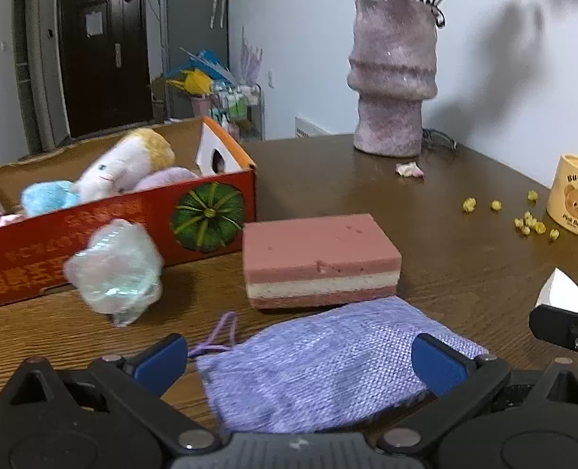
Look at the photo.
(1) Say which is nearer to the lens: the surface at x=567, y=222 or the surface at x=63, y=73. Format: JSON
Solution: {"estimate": "surface at x=567, y=222"}
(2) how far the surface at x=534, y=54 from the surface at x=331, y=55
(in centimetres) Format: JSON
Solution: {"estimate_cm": 79}
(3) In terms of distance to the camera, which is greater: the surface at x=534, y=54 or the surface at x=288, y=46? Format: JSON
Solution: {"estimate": "surface at x=288, y=46"}
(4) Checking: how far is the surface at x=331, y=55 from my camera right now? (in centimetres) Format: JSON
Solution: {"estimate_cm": 109}
